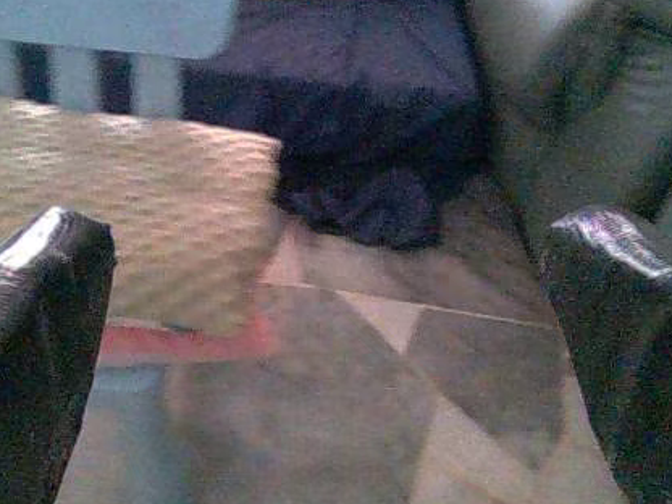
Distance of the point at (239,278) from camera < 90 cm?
Yep
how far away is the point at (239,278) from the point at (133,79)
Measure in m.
0.319 m
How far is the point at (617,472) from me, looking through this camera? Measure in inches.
3.5 in
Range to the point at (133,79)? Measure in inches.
27.9 in
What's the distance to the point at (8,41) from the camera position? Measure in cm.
63.5 cm
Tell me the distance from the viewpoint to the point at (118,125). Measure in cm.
64.2 cm
